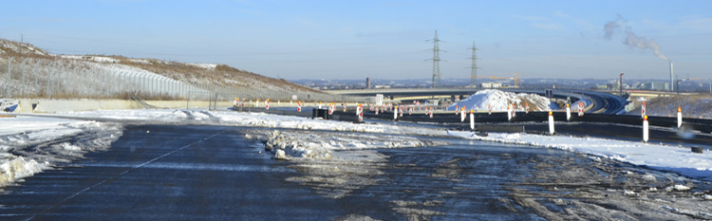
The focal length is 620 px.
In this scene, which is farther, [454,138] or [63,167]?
[454,138]

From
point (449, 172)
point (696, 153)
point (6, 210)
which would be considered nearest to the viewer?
point (6, 210)

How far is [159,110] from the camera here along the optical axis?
4528 centimetres

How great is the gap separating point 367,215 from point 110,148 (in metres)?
10.8

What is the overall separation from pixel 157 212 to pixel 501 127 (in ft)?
88.4

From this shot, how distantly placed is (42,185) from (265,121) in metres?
23.9

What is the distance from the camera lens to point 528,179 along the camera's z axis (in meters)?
10.8

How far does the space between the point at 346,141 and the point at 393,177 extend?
29.3 feet

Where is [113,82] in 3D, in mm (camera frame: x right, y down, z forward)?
(-21084, -2476, 53594)

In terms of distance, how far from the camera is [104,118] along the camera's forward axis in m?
34.7

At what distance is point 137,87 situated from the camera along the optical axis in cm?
5819

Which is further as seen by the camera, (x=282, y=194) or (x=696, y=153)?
(x=696, y=153)

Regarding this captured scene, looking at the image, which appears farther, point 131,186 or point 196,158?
point 196,158

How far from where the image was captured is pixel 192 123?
31.4 metres

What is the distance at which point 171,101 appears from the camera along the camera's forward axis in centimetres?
6072

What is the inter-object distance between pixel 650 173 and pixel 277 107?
2548 inches

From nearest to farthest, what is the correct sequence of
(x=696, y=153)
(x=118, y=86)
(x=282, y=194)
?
(x=282, y=194) → (x=696, y=153) → (x=118, y=86)

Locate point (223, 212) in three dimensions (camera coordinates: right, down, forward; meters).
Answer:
(-1.50, 1.16, 6.97)

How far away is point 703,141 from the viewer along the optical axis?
25.1 metres

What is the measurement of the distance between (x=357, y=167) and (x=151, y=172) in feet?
12.8

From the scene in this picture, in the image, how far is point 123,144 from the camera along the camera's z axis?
55.8 feet

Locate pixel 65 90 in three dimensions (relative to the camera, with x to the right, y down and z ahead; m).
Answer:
(-21.74, -1.49, 46.22)

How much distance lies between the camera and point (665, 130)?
32.2 metres
